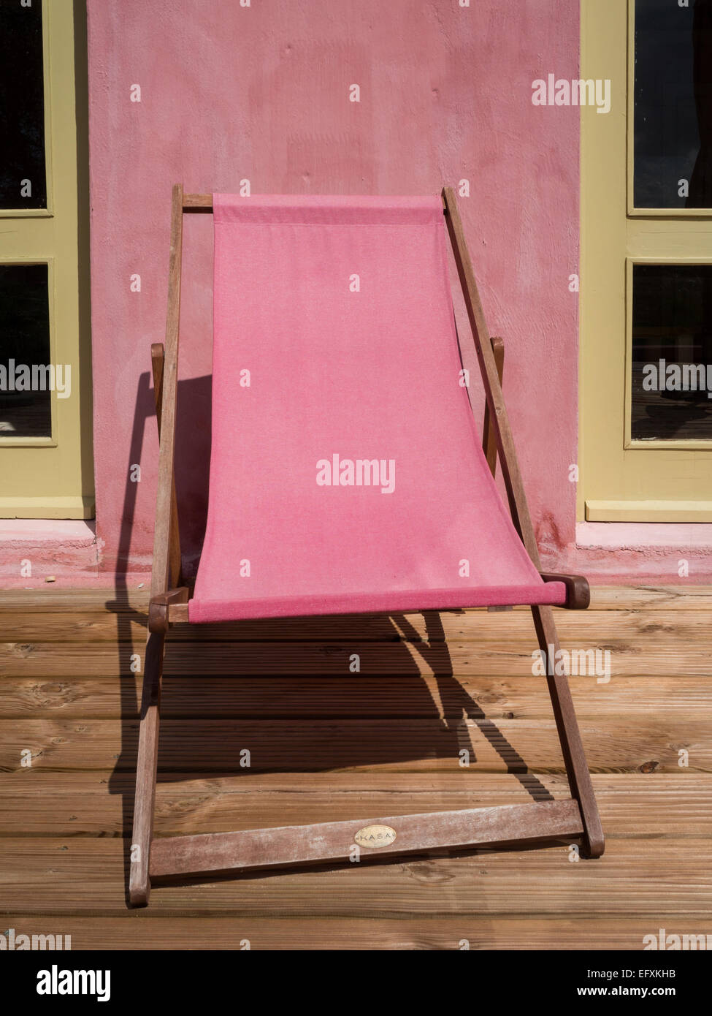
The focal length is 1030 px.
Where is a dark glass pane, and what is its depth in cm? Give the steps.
Location: (672, 351)
Opposite edges: (672, 264), (672, 439)
Span in the image = 439 - 264 = 175 px
Actual span ≈ 36.9 cm
Distance from the camera = focal length * actual span / span in the image = 1030 * 36.9 / 175 = 217.2 cm
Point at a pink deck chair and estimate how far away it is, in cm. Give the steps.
Location: (348, 484)
Opposite edges: (328, 200), (374, 856)
Span in the image = sqrt((374 - 328)^2 + (856 - 200)^2) = 658 px
Actual span ≈ 97.1 cm
Distance from the camera = focal length * actual span / span in the image = 1030 * 97.1 / 658 = 152.0 cm
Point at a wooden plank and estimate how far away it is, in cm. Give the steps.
Location: (364, 838)
Opposite edges: (150, 859), (580, 819)
Span in the image = sqrt((580 - 150)^2 + (859 - 819)^2) = 432 px
Actual span ≈ 51.4 cm
Distance from the camera = focal length * actual span / span in the image = 1030 * 51.4 / 432 = 122.6 cm
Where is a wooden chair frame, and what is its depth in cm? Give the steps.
Location: (174, 611)
Opposite edges: (205, 194), (368, 854)
Span in the image = sqrt((368 - 205)^2 + (854 - 194)^2) = 680 px
Actual span ≈ 83.2 cm
Distance from the camera = focal length * actual span / span in the image = 1030 * 83.2 / 680 = 126.0 cm
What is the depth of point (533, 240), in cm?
202.1
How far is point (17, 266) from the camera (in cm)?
214.2
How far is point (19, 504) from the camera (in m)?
2.121
